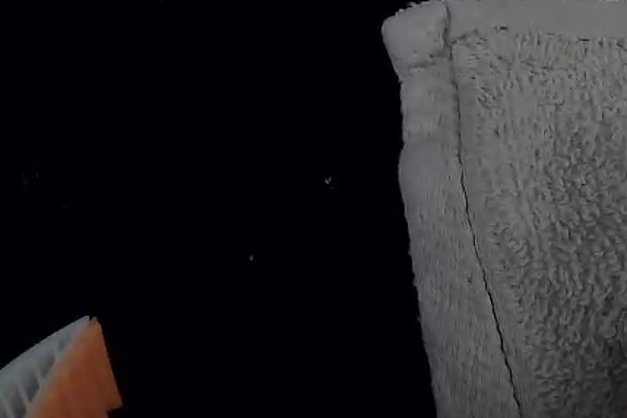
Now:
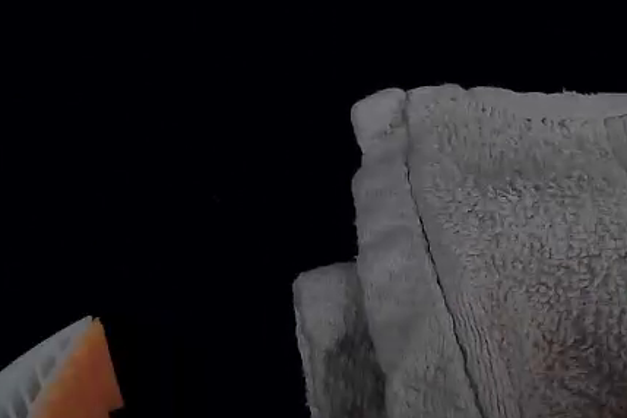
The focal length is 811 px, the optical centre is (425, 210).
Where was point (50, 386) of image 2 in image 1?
on the gripper
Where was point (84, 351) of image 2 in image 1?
on the gripper
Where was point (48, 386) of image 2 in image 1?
on the gripper
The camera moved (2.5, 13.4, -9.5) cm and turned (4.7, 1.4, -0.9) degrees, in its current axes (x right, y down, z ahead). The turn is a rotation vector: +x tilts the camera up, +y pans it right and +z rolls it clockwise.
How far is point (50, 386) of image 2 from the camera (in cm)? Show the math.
Match in image 1: it moves with the camera, so can't triangulate
Depth by eye ≈ 10.1 cm
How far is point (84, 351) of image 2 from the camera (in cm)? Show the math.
Match in image 1: it moves with the camera, so can't triangulate
Depth by eye ≈ 11.1 cm
